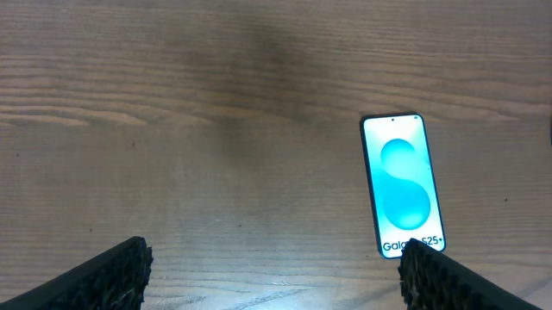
To reach the phone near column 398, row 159, the hand has to go right.
The approach depth from the fingertips to the phone is about 21.1 centimeters.
